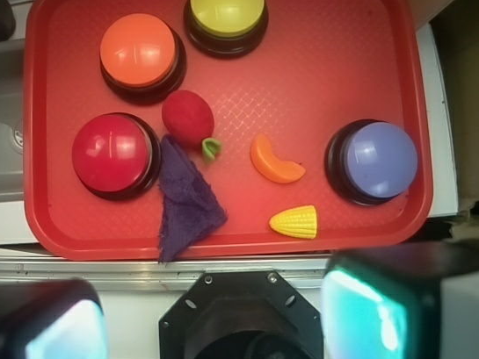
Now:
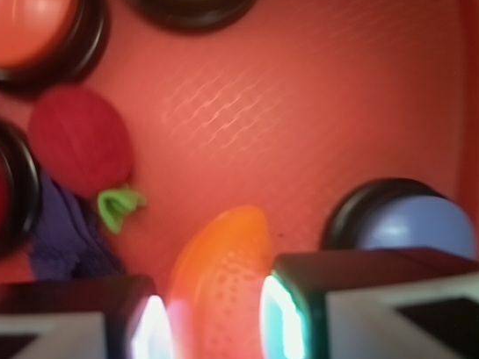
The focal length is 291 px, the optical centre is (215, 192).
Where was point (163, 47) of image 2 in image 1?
[218, 68]
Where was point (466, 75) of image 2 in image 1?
[396, 55]
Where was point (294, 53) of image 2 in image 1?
[290, 60]
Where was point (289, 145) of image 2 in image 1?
[295, 110]
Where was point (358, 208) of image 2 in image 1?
[340, 137]
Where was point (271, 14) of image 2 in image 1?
[273, 41]
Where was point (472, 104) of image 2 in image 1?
[402, 71]
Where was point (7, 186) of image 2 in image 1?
[149, 146]
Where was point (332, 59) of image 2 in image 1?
[312, 60]
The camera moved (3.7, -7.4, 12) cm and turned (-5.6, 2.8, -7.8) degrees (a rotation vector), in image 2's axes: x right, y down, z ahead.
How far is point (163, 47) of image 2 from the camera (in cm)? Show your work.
Same point in image 1: (218, 68)
Lens distortion: small
Corrected for the turn = (218, 68) rotated by (5.6, -2.8, 7.8) degrees = (223, 34)
Disparity in x = 223 − 163 = 60 px
Pixels from centre = 223 − 215 = 8 px
Depth = (focal length × move right − pixels from centre × move ahead) / disparity = (291 × 3.7 − 8 × 12) / 60 = (1076.7 − 96) / 60 = 980.7 / 60 = 16.3 cm
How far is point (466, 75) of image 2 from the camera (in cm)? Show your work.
Same point in image 1: (396, 55)
Lens distortion: too large to triangulate
Estimated depth ≈ 17.2 cm
